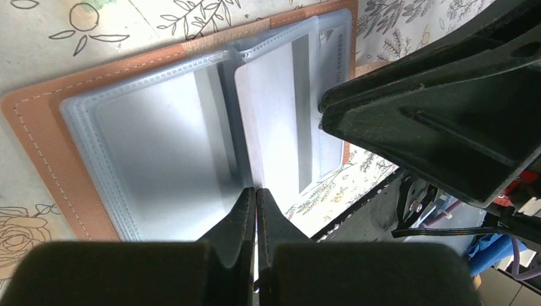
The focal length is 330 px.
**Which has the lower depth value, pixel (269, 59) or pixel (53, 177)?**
pixel (53, 177)

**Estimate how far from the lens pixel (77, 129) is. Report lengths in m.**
0.100

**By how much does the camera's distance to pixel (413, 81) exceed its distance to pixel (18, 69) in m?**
0.044

